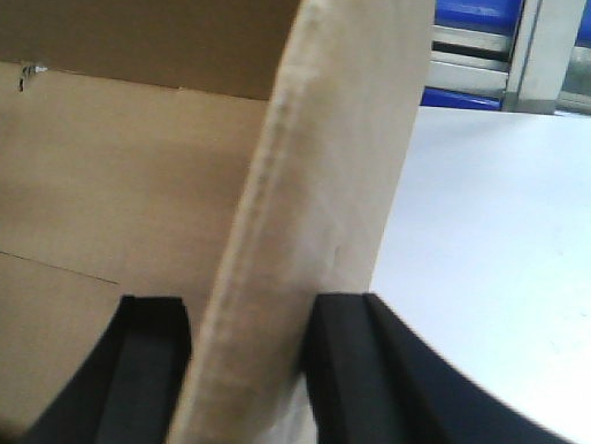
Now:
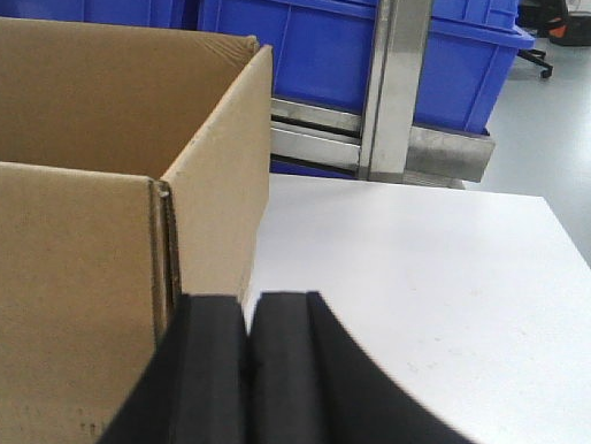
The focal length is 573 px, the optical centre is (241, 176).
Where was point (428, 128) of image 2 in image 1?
[590, 47]
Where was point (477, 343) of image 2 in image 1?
out of view
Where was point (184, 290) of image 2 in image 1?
hidden
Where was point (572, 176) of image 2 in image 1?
out of view
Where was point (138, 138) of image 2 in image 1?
hidden
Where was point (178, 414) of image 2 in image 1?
on the gripper
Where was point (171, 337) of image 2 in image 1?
on the gripper
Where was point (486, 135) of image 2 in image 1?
out of view
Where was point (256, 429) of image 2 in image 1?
on the gripper
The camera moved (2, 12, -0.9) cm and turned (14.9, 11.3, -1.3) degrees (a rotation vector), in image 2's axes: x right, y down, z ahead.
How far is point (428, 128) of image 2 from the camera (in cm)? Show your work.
Same point in image 1: (590, 47)
Lens distortion: small
With the camera's turn undone = (590, 47) rotated by (-14.9, -11.3, 1.3) degrees = (445, 209)
Shift in y = 209 - 128 = 81 px
Pixels from centre = 209 - 176 = 33 px
Depth = (focal length * move down - pixels from centre * move ahead) / shift = (573 * 12 - 33 * (-0.9)) / 81 = (6876 - (-29.7)) / 81 = 6905.7 / 81 = 85.3 cm
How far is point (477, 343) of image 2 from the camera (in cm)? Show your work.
Same point in image 1: out of view, so can't triangulate
Depth by eye ≈ 52.9 cm
